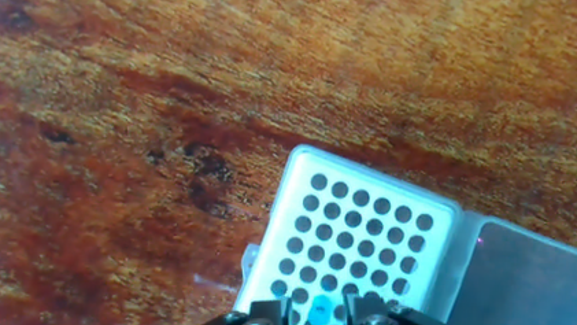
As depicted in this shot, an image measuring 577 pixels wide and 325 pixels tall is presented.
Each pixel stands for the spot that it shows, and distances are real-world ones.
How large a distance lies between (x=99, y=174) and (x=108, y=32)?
0.080 meters

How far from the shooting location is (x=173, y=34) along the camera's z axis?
0.349 meters

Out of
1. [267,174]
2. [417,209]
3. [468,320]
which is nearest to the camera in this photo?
[417,209]

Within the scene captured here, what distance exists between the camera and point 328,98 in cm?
34.2

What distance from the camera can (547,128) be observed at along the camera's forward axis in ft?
1.084

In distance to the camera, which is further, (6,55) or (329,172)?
(6,55)

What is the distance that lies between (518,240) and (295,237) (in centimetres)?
11.2

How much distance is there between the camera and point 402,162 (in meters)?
0.338

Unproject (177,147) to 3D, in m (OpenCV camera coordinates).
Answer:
(-0.062, -0.009, 0.350)

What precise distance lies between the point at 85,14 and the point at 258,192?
139 millimetres

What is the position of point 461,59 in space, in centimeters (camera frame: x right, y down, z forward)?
(9.5, -5.7, 33.4)

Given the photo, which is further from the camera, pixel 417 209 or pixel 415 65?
pixel 415 65

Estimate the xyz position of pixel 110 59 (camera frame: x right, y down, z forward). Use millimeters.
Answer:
(-99, -58, 353)

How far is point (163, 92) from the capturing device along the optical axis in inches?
13.81

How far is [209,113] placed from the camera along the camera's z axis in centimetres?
34.9

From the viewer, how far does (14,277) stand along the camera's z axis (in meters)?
0.360

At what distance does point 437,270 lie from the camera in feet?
0.931

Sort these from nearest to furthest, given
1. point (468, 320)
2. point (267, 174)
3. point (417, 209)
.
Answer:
point (417, 209) < point (468, 320) < point (267, 174)

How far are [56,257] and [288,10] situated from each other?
188 mm

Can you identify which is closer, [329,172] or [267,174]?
[329,172]

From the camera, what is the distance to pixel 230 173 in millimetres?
348

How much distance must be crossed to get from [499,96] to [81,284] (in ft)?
0.832

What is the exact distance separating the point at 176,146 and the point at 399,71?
131 millimetres
